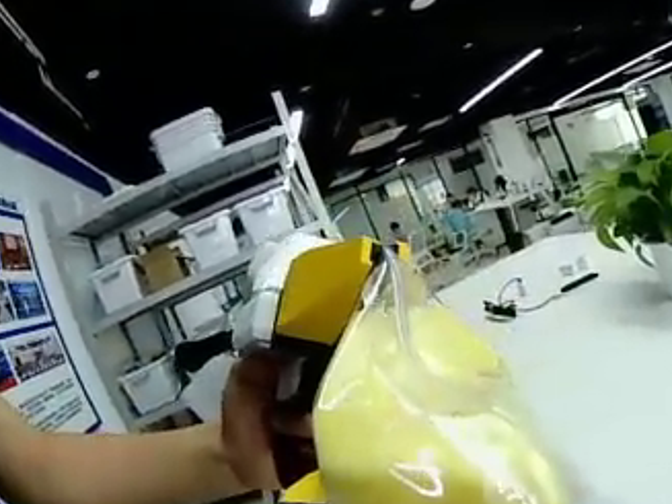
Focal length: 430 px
camera to the spot at (95,276) longer than camera to the spot at (188,443)? Answer yes or no.
Answer: Yes.
Estimate depth: the spot at (299,1). (in meters) A rough figure will do. Number only.
Answer: 2.7
Need depth of the spot at (268,391) from the camera. (in meters) A rough figure will do. Number only.
Answer: 0.2
